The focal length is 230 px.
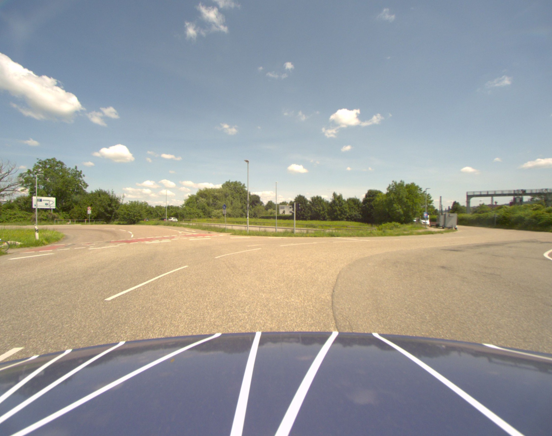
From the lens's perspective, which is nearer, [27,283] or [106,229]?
[27,283]

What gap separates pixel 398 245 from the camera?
45.1 feet

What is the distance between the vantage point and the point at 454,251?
1195 centimetres

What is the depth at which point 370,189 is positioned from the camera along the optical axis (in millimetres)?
72036

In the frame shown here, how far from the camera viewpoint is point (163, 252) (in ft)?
34.8

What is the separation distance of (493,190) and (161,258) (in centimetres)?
8791

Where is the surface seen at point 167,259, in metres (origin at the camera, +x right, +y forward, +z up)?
(-4.42, 8.82, -1.68)

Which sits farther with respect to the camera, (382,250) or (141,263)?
(382,250)

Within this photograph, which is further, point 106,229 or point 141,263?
point 106,229

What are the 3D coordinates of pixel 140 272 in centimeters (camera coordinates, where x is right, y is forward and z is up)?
(-434, 686, -173)

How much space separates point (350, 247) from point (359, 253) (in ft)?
7.50

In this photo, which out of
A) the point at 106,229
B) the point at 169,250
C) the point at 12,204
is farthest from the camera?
the point at 12,204

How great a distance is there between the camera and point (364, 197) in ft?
235

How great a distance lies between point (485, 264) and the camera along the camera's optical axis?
8.43 metres

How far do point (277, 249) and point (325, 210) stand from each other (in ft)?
237

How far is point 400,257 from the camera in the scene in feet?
31.6

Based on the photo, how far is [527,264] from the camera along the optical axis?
903cm

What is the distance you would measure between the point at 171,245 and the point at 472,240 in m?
21.4

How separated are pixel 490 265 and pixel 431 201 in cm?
5685

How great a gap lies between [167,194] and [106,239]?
3394 centimetres

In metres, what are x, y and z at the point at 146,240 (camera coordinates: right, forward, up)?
(-9.70, 16.16, -1.68)

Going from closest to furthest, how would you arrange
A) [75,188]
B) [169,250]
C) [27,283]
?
[27,283], [169,250], [75,188]

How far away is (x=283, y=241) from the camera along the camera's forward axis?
50.4 feet
